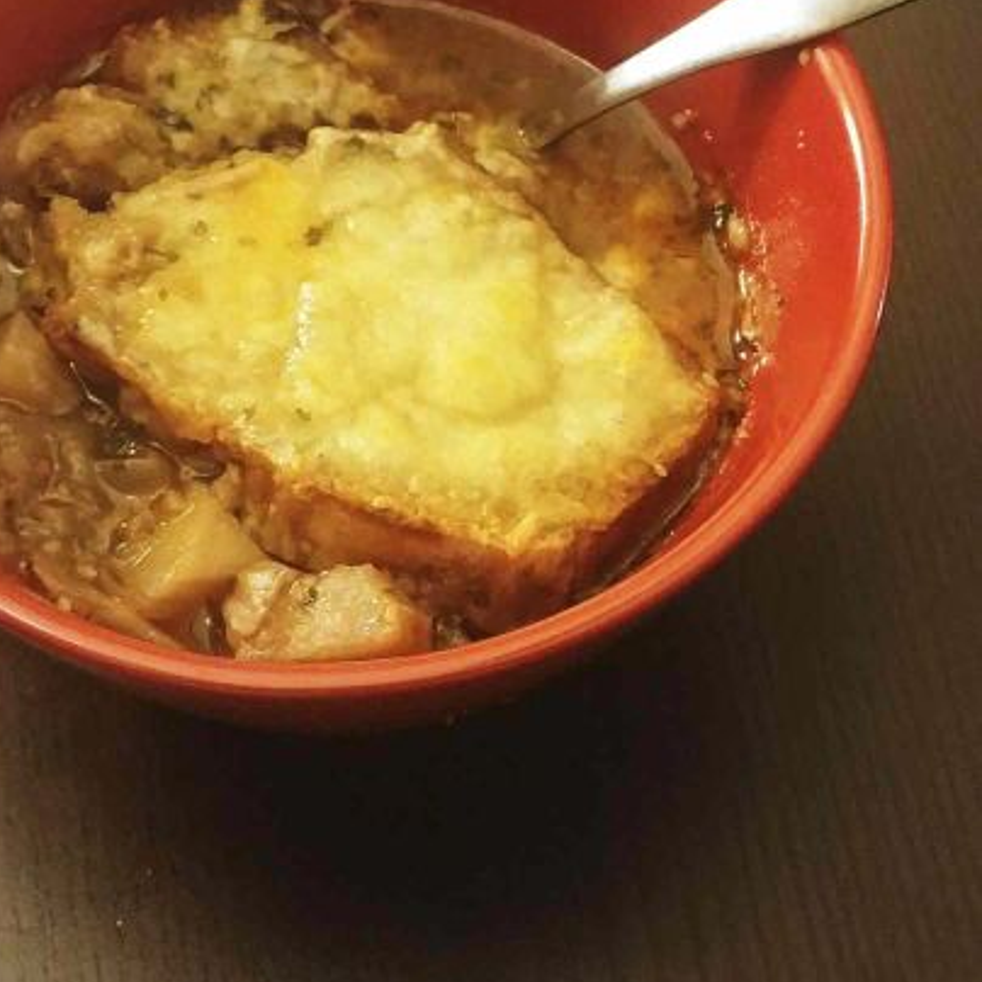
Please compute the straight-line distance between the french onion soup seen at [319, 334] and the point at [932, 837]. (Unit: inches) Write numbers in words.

Four inches

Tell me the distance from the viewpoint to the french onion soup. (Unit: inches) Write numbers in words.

Fifteen inches

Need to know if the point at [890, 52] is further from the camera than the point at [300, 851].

Yes

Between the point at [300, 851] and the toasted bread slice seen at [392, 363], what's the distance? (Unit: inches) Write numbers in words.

Three inches

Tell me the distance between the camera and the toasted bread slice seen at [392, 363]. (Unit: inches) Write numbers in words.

Fifteen inches

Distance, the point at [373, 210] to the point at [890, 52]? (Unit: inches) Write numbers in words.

Four inches

